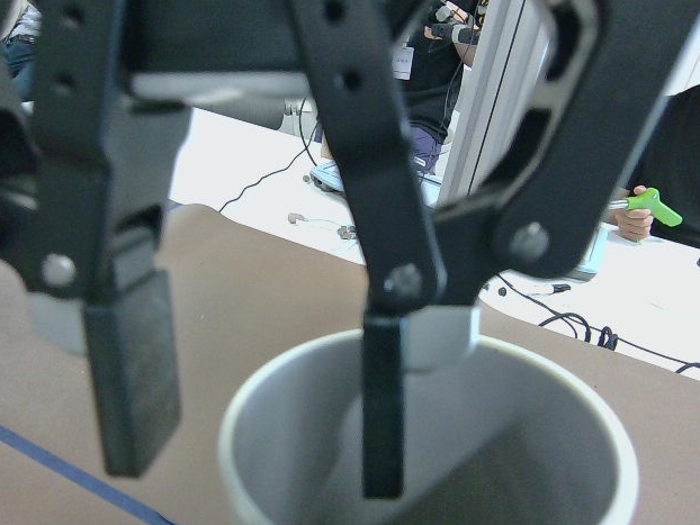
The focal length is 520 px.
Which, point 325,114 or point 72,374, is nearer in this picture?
point 325,114

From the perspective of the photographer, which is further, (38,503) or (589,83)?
(38,503)

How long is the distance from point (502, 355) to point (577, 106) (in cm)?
7.7

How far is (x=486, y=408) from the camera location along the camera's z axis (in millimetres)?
145

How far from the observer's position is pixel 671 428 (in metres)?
0.510

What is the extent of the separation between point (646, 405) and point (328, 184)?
0.743 m

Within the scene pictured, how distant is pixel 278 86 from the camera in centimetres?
8.9

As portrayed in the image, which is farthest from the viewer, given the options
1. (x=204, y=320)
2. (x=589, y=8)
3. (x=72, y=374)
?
(x=204, y=320)

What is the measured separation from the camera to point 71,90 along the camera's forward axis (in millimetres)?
83

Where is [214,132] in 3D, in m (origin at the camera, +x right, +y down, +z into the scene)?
(-0.356, -0.343, 1.362)

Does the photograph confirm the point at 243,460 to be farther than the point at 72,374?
No

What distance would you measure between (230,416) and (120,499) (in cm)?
31.2

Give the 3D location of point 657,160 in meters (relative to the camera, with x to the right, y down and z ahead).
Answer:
(0.775, -0.258, 1.308)

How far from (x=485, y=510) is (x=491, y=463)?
1.6cm

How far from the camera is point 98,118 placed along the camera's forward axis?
0.278 ft

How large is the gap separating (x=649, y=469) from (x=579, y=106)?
491 millimetres

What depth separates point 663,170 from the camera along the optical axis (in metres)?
1.303

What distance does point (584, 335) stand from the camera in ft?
2.472

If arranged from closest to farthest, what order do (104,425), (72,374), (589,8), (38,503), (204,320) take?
(589,8) < (104,425) < (38,503) < (72,374) < (204,320)

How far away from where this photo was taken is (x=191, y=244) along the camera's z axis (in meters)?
0.667

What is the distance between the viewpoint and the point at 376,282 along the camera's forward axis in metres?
0.096

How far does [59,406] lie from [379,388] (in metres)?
0.422

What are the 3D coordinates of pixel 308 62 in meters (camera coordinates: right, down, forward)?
(-0.007, -0.032, 0.083)
